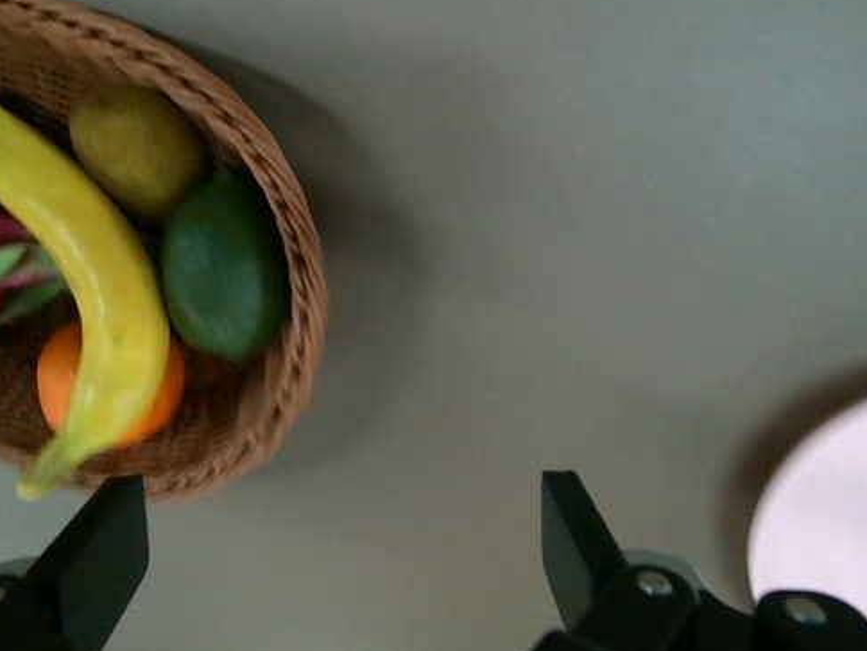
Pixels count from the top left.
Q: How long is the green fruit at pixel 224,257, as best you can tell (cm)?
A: Approximately 8.4 cm.
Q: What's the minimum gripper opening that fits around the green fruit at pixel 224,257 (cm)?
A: I'd estimate 5.6 cm.
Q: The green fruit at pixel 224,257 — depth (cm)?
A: 30.8 cm.
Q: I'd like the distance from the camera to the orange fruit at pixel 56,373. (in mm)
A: 338 mm or so.
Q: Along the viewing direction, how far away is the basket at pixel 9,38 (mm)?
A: Around 357 mm.
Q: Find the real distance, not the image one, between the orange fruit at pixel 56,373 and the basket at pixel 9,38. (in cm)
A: 17.4 cm or so.
